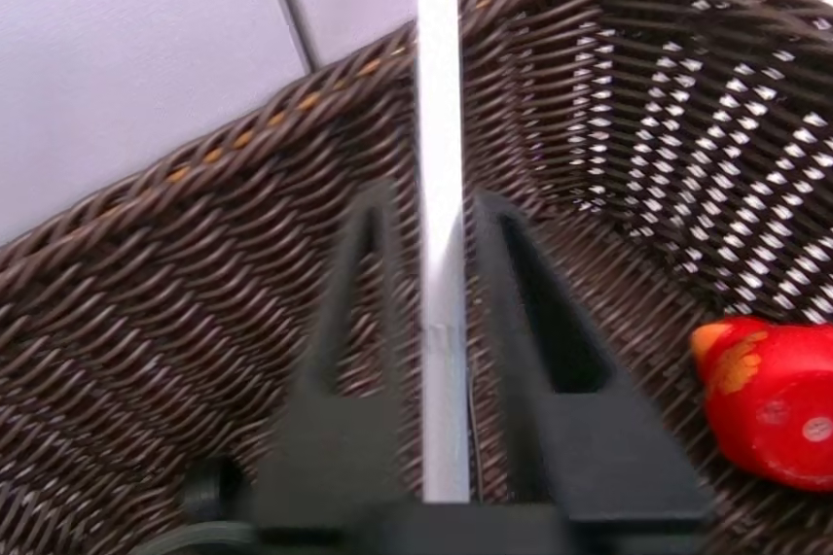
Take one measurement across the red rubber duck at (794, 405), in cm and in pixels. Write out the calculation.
True span ≈ 4.5 cm
Opposite edges: (787, 485), (802, 324)
Apparent span = sqrt((802 - 787)^2 + (485 - 324)^2) = 162 px
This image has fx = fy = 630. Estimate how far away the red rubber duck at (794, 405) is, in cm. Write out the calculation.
Depth = focal length * true span / apparent span = 630 * 4.5 / 162 = 17.5 cm
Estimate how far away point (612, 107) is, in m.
0.217
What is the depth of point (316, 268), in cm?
20.7
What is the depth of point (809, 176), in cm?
17.3
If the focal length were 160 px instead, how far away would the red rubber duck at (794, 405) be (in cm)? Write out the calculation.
Depth = focal length * true span / apparent span = 160 * 4.5 / 162 = 4.4 cm
